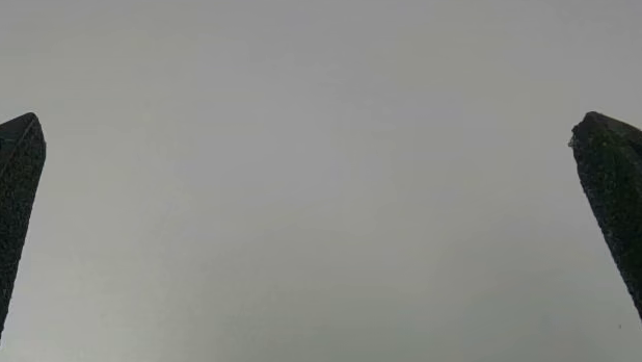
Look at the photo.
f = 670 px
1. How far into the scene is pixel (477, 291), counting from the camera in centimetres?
27.5
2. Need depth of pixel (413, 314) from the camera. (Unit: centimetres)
26.7
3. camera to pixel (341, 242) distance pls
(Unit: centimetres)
28.8
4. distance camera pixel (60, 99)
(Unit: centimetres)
34.1
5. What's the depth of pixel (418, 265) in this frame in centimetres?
28.2
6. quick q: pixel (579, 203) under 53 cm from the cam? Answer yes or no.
Yes.
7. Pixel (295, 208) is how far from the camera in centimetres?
29.9
